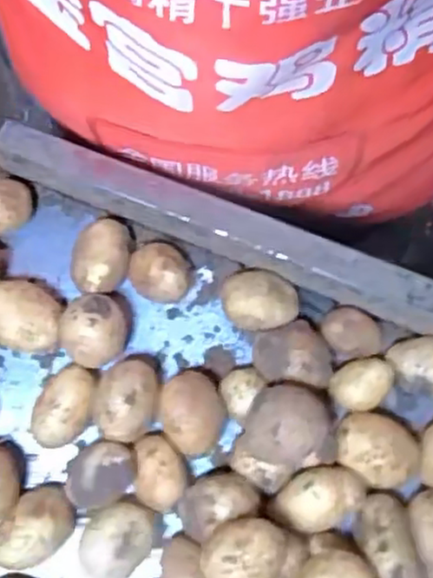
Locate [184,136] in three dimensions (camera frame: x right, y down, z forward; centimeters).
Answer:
(-2.1, -10.1, 44.9)

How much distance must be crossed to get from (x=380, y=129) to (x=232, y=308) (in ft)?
0.54

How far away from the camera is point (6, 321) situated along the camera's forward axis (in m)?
0.47

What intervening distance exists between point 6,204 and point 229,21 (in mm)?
256

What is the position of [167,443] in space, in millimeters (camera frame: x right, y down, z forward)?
(-33, 101, 464)

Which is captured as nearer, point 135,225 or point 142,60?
point 142,60

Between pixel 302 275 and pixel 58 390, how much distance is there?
18.3 centimetres

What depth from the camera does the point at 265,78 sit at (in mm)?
353

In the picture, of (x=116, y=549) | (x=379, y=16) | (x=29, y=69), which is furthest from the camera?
(x=29, y=69)

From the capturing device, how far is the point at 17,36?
1.513 ft

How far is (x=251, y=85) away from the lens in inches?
14.02

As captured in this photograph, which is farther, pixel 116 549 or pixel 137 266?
pixel 137 266

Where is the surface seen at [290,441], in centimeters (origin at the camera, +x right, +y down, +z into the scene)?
(4.3, 9.0, 42.7)

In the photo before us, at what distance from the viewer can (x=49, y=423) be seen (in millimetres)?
462

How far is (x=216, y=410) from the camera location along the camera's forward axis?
0.47 meters

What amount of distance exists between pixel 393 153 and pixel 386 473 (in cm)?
23.4

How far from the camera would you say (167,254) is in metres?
0.48

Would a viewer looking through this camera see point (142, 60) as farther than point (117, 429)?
No

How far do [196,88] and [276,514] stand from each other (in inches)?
10.80

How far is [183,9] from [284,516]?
1.041 feet

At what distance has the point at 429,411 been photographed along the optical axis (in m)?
0.50

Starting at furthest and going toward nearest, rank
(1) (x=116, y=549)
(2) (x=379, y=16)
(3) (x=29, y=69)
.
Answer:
(3) (x=29, y=69) → (1) (x=116, y=549) → (2) (x=379, y=16)

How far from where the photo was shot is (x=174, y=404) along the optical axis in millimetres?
455
